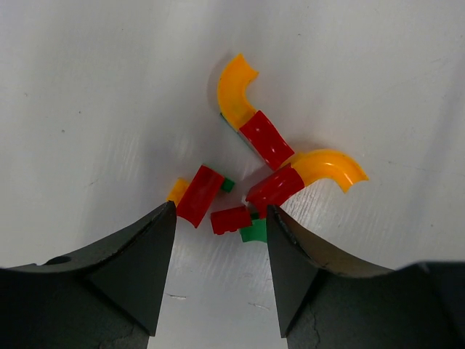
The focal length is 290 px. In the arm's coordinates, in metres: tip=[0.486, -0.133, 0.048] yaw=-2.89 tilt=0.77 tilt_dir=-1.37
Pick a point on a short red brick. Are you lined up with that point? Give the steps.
Short red brick: at (231, 219)
Going straight down, the gripper lands at: (220, 197)
Gap right in the image ≈ 0.006 m
Gap up in the image ≈ -0.011 m
Image right, in the arm's axes = (cos(yaw), sin(yaw)) = (cos(-2.89), sin(-2.89)) = (-0.969, -0.249)
Image up, in the arm's axes = (-sin(yaw), cos(yaw)) = (0.249, -0.969)
Move = gap right × image right + gap up × image up = 0.006 × (-0.969, -0.249) + (-0.011) × (0.249, -0.969) = (-0.009, 0.009) m
Target = tip + move = (0.486, -0.133) + (-0.009, 0.009) = (0.477, -0.124) m
Length of the move = √((-0.009)² + 0.009²) = 0.013 m
Lined up (within 0.02 m)? 0.013 < 0.02, so yes
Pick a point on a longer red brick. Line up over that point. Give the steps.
Longer red brick: at (199, 195)
Going straight down, the gripper lands at: (220, 197)
Gap right in the image ≈ -0.012 m
Gap up in the image ≈ 0.005 m
Image right, in the arm's axes = (cos(yaw), sin(yaw)) = (cos(-2.89), sin(-2.89)) = (-0.969, -0.249)
Image up, in the arm's axes = (-sin(yaw), cos(yaw)) = (0.249, -0.969)
Move = gap right × image right + gap up × image up = -0.012 × (-0.969, -0.249) + 0.005 × (0.249, -0.969) = (0.013, -0.002) m
Target = tip + move = (0.486, -0.133) + (0.013, -0.002) = (0.499, -0.135) m
Length of the move = √(0.013² + (-0.002)²) = 0.013 m
Lined up before moving (within 0.02 m)? 0.013 < 0.02, so yes
